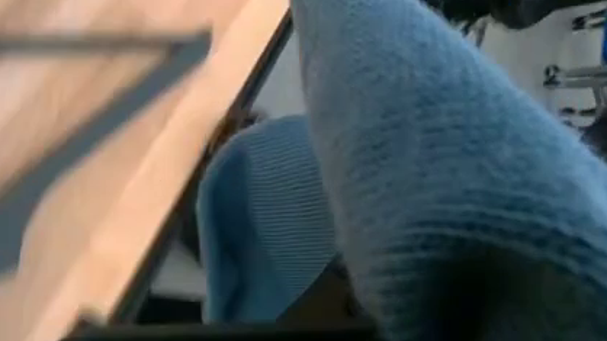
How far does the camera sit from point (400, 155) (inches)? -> Depth: 2.9 in.
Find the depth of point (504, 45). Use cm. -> I'd estimate 322.1 cm.
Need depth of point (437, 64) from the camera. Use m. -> 0.076 m, roughly.
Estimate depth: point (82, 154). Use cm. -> It's 36.1 cm away.
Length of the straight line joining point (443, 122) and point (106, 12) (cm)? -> 37.2 cm
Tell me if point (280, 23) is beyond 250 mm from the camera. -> yes
